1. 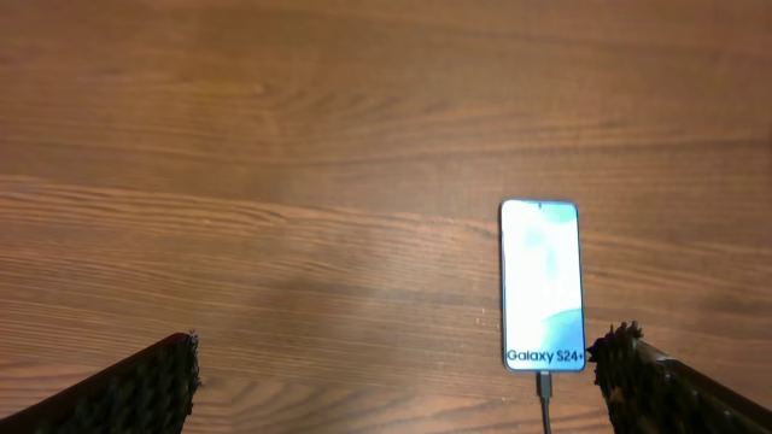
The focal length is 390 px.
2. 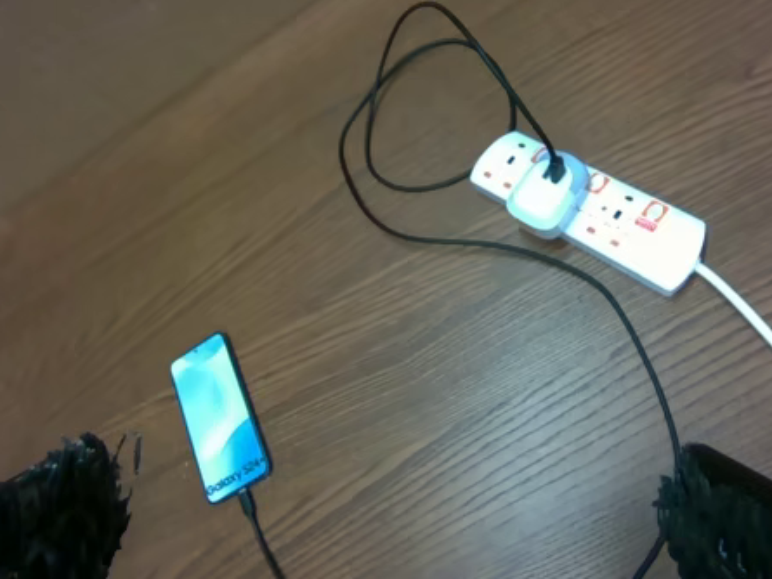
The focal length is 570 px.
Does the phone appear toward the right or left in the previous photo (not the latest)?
Right
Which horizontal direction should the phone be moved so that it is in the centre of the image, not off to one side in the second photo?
Right
